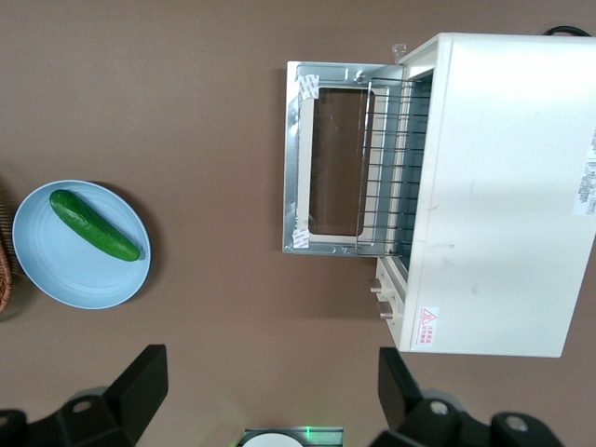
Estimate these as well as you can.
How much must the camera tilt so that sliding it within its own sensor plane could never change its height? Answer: Approx. 16°.
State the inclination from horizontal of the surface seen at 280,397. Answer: Approx. 0°.
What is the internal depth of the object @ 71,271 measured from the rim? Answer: Approx. 1.8 centimetres.
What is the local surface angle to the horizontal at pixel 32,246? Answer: Approx. 24°.
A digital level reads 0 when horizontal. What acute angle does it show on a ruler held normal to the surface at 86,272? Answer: Approx. 89°.
